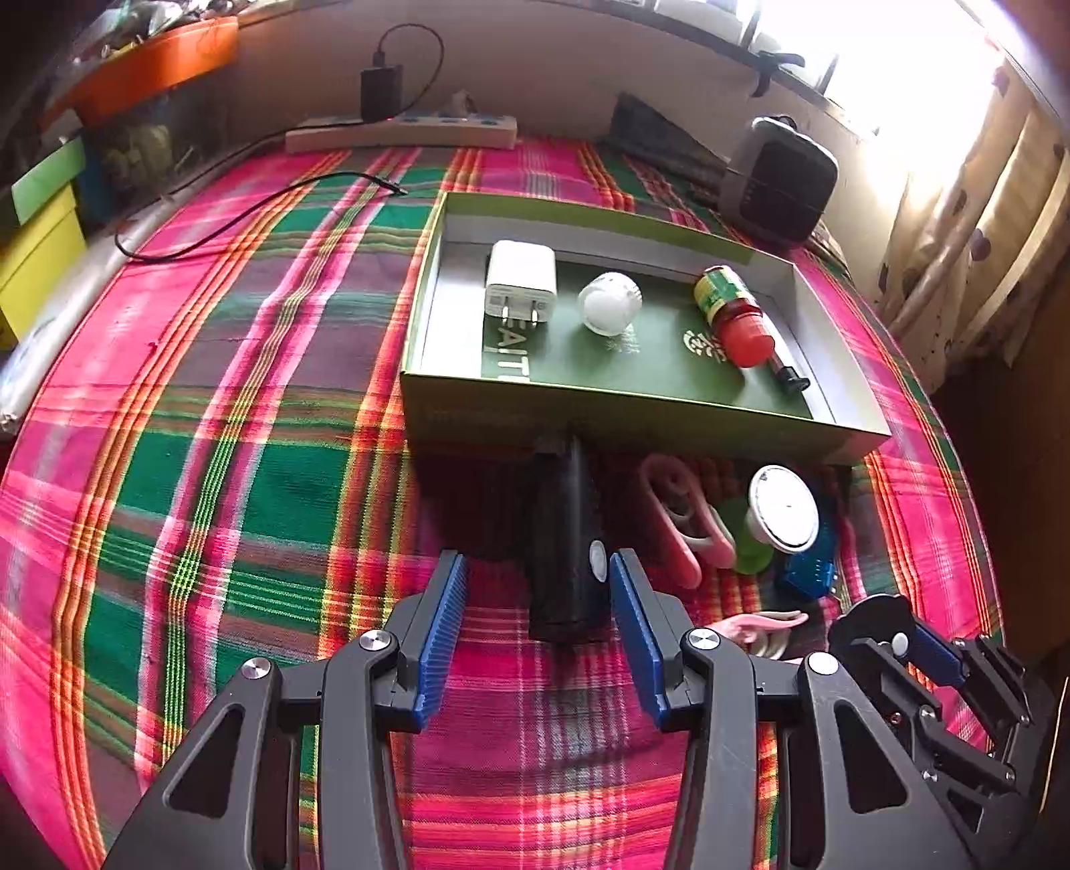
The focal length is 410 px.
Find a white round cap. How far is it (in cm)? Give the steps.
Location: (609, 302)
Opposite edges: (583, 288), (634, 318)
Size in pixels = sqrt((634 - 583)^2 + (318 - 288)^2) = 59 px
Physical size ≈ 2.7 cm
Distance from the camera = focal length * physical size / size in pixels = 410 * 2.7 / 59 = 18.8 cm
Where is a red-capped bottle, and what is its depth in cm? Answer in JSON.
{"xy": [733, 315], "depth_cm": 19.1}
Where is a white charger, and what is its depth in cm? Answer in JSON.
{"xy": [520, 282], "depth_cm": 17.4}
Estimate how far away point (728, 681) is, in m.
0.062
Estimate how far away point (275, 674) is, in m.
0.062
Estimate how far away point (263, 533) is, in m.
0.118
